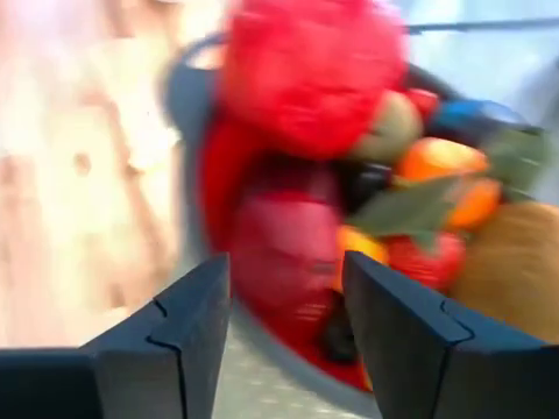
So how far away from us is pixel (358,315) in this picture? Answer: 96 millimeters
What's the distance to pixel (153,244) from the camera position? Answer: 357 millimeters
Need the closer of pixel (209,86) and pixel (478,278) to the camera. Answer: Pixel (478,278)
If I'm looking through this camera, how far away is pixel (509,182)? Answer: 165 millimeters
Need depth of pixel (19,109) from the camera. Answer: 373 millimeters
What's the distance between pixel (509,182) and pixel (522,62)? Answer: 2799 millimeters
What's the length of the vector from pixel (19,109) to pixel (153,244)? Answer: 201 millimeters
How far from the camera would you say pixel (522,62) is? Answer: 2411 millimeters
